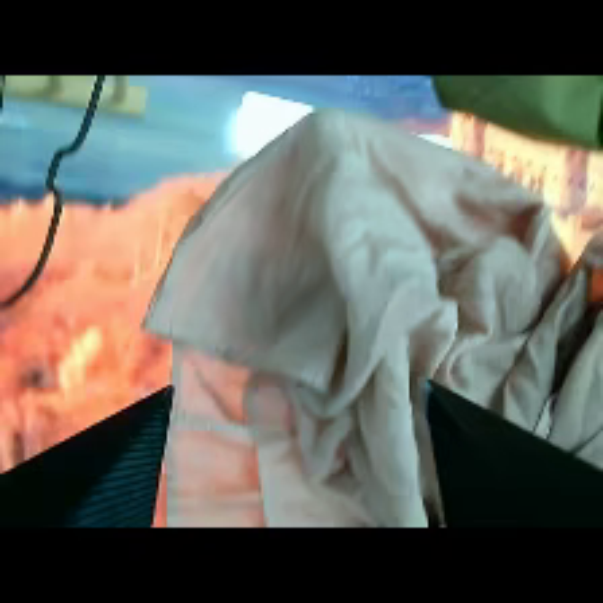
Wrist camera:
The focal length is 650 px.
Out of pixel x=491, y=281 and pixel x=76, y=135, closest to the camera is pixel x=76, y=135.
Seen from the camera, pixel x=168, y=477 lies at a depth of 405 millimeters.
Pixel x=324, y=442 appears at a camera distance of 406 millimeters.
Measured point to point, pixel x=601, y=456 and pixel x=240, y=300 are 282 millimeters apart.
